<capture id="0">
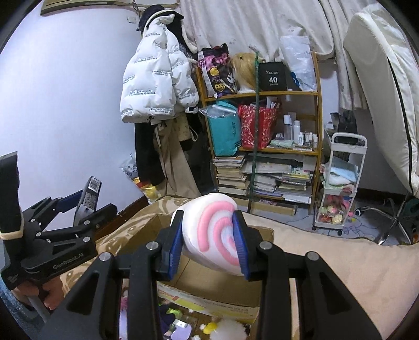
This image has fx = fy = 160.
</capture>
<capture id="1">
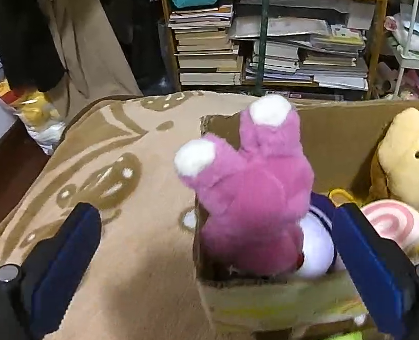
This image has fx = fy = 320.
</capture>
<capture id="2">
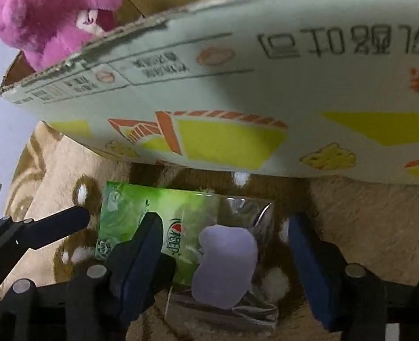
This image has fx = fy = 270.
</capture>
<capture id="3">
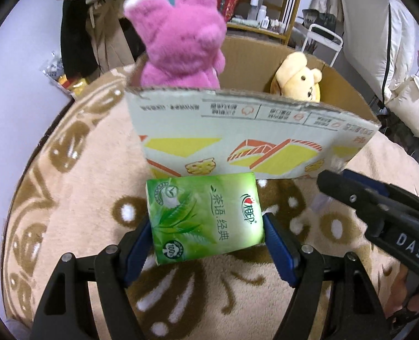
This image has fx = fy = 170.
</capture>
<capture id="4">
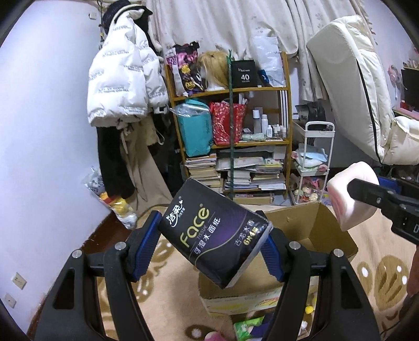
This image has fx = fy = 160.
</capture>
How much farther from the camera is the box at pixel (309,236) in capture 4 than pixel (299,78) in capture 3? 131 mm
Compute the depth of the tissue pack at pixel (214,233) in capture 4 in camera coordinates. 85 mm
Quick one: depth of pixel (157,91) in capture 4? 752 mm
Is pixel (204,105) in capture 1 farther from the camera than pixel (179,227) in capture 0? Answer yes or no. Yes
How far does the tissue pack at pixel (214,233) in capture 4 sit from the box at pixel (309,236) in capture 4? 346 mm
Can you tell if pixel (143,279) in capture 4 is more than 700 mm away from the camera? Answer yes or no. No
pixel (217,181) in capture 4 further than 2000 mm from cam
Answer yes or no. No
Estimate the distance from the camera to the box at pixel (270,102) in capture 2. 74 mm
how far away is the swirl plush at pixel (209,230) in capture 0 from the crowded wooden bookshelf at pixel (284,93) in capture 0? 847 mm
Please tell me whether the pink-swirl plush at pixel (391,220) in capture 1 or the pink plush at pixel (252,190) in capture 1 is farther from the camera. The pink-swirl plush
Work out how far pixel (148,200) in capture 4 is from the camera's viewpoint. 1066 mm
